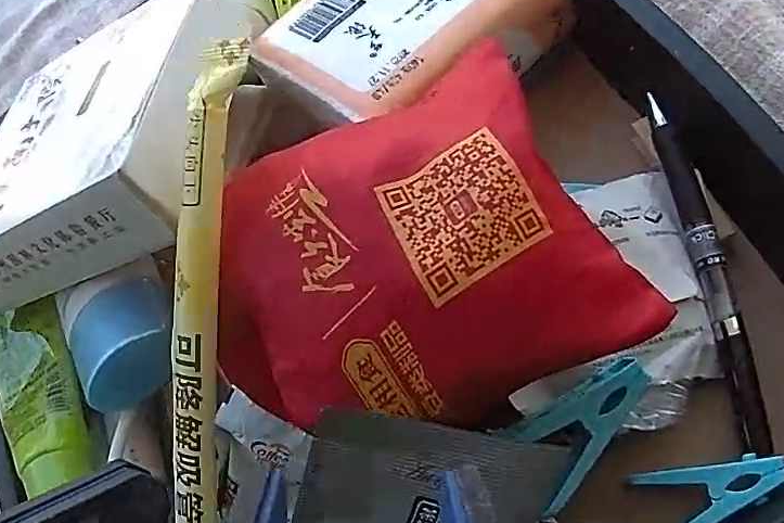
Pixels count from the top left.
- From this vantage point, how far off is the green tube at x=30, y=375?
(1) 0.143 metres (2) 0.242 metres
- 2
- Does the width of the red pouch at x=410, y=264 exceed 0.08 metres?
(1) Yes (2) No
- 1
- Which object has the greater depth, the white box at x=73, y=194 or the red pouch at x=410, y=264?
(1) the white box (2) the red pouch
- 1
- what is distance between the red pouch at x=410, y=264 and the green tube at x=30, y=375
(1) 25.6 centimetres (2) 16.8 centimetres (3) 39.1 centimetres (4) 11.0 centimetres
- 2
